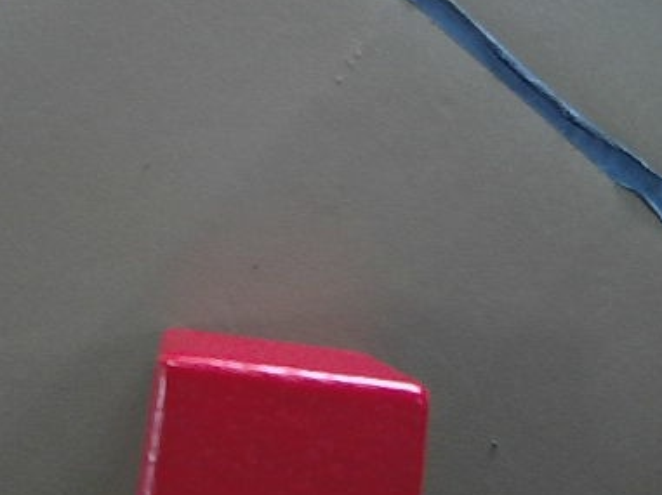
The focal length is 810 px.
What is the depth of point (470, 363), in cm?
19.2
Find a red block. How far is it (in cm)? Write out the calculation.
Pixel: (280, 443)
Edge pixels: (147, 436), (421, 470)
Size in pixels = √((421 − 147)² + (470 − 436)²) = 276 px
True size ≈ 4.9 cm
Depth = focal length × true size / size in pixels = 810 × 4.9 / 276 = 14.4 cm
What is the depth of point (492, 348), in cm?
19.3
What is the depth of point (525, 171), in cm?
20.1
